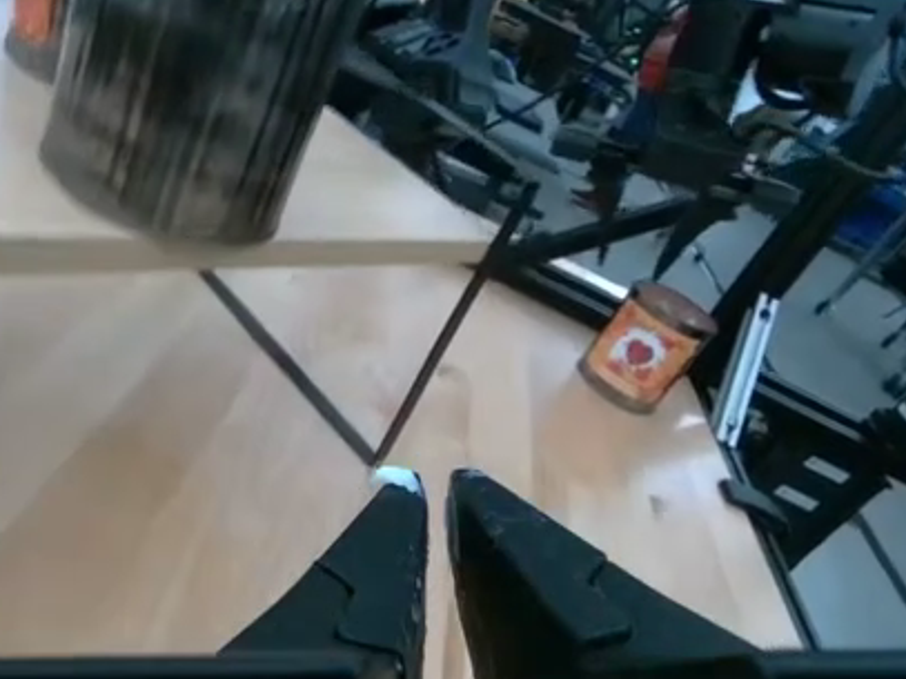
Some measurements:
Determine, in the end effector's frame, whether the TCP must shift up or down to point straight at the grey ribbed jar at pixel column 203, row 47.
up
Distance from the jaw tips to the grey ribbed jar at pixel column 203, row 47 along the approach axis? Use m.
0.102 m
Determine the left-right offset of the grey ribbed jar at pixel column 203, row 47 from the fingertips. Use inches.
left 2.0 in
